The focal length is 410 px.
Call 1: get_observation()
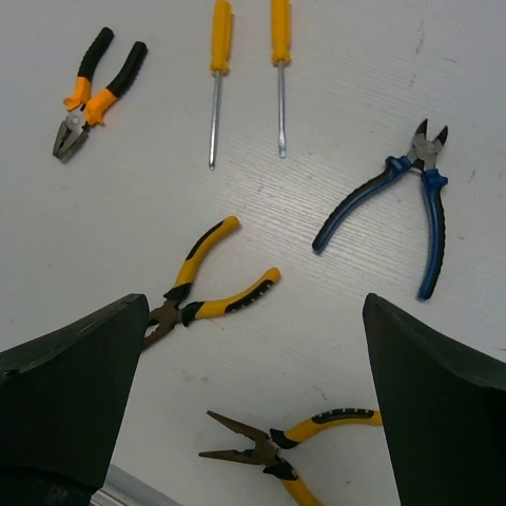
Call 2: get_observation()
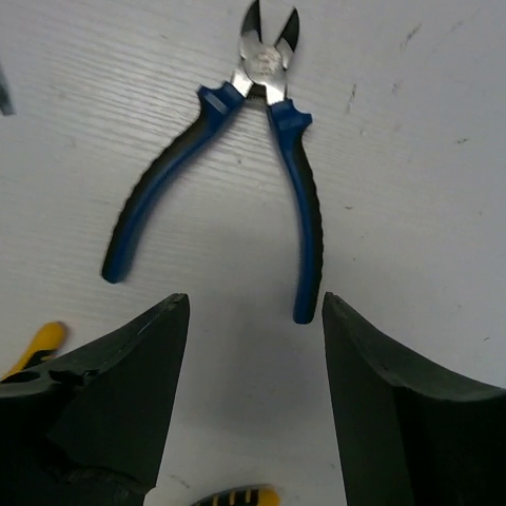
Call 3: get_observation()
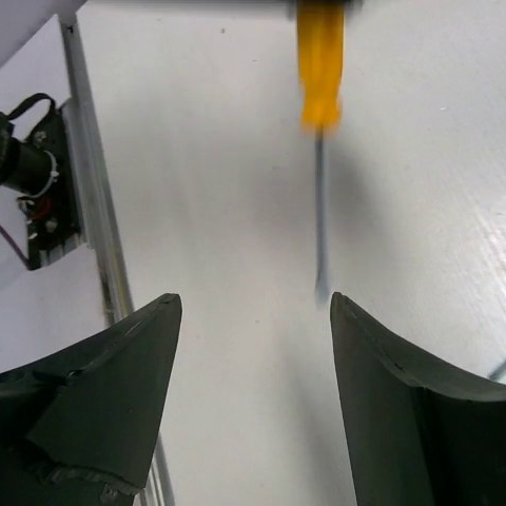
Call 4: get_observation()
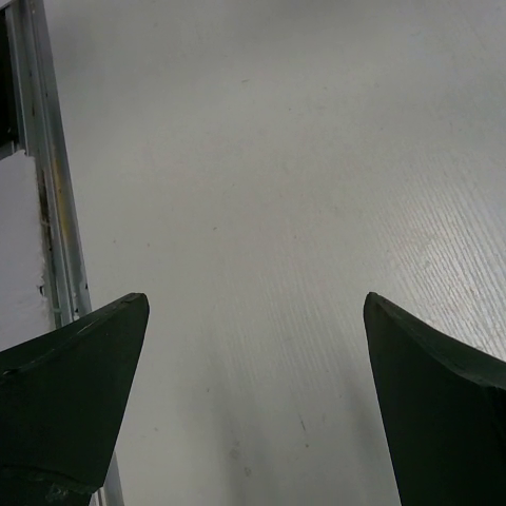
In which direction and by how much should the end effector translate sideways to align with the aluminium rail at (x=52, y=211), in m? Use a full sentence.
I need to move sideways to line up with the aluminium rail at (x=52, y=211), and the move is 0.219 metres left.
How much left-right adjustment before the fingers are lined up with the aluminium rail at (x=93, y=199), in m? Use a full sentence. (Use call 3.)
The sideways correction needed to align the end effector with the aluminium rail at (x=93, y=199) is 0.220 metres left.
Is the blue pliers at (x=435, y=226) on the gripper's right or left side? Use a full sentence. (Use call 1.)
With respect to the fingers, the blue pliers at (x=435, y=226) are located on the right.
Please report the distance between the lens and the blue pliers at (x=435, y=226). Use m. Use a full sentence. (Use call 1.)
Along the camera's viewing axis, the blue pliers at (x=435, y=226) are 0.345 metres out.
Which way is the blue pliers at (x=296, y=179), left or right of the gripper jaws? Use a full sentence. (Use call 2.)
To line up with the blue pliers at (x=296, y=179), the gripper must shift right.
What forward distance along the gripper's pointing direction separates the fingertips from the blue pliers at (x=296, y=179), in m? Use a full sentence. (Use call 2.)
Along the tool axis, the blue pliers at (x=296, y=179) sit beyond the tool tip by 0.073 metres.
